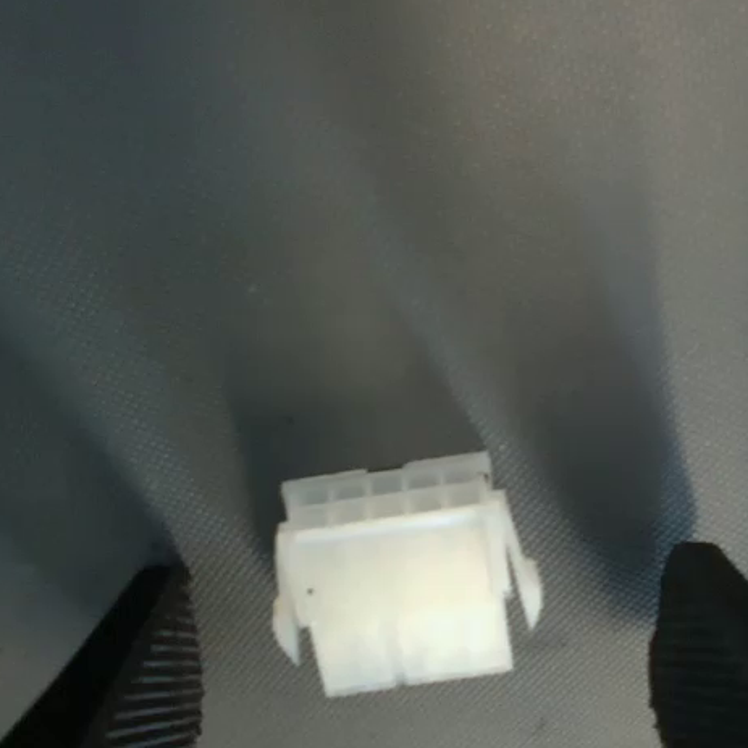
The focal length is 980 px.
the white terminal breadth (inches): 1.2
